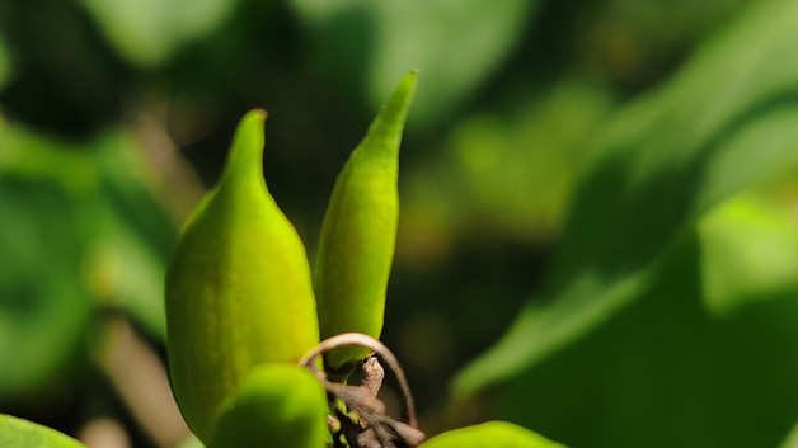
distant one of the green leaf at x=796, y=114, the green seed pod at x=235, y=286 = The green leaf
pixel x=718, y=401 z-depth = 156 millimetres
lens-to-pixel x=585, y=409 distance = 156 millimetres
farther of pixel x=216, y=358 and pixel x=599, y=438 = Pixel x=599, y=438
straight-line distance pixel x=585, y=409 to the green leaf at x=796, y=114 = 31 millimetres
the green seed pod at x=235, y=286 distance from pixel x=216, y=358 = 4 millimetres
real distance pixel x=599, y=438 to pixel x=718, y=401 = 10 millimetres
